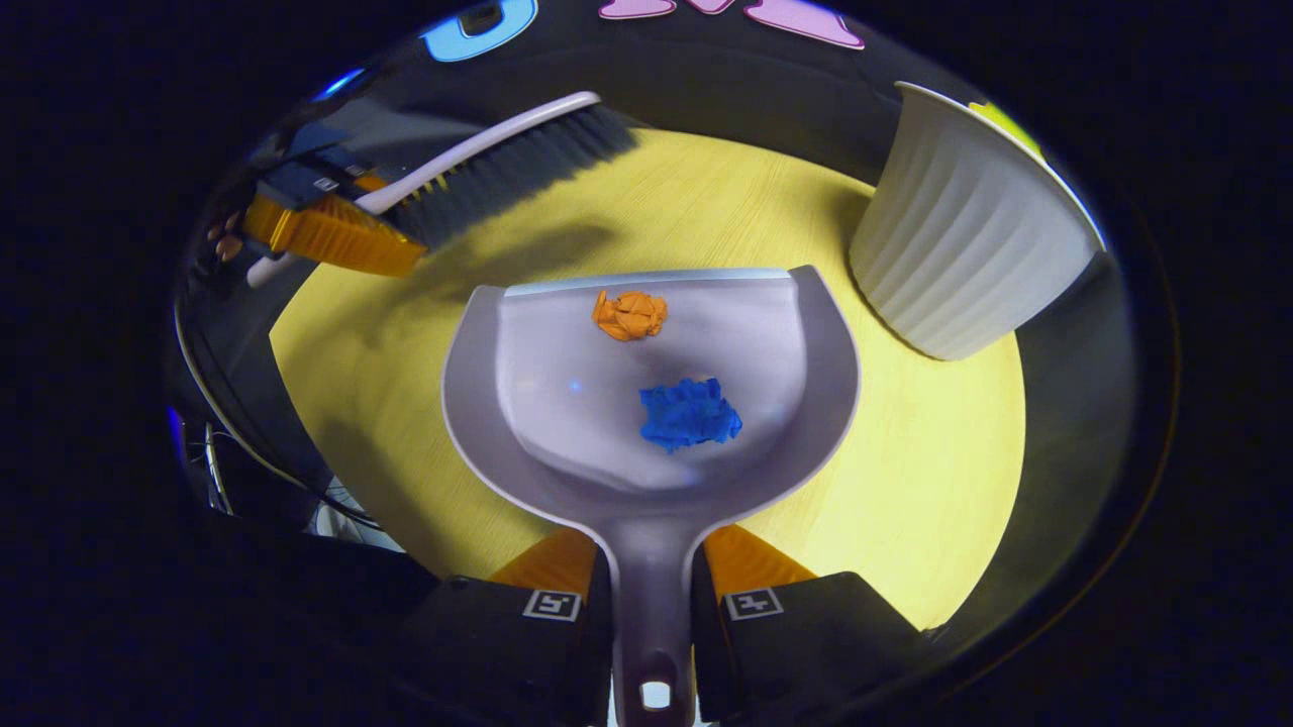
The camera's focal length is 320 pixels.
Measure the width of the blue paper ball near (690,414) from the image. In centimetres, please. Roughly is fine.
around 4 centimetres
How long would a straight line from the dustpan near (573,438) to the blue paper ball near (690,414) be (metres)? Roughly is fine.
around 0.06 metres
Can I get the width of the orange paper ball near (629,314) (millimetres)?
around 40 millimetres
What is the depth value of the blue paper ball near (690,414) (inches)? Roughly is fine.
around 6 inches
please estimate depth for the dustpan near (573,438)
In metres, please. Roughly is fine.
around 0.16 metres
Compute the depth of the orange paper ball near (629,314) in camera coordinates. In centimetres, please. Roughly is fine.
around 17 centimetres
